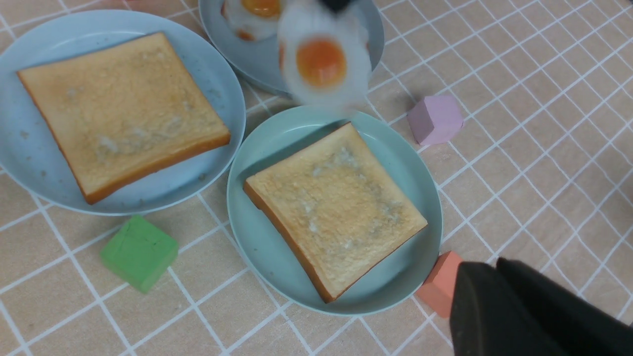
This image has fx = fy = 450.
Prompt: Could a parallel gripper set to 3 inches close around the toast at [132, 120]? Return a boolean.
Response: False

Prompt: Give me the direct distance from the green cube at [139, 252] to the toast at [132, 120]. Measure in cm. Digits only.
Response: 11.3

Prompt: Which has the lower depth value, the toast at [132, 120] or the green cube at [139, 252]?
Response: green cube

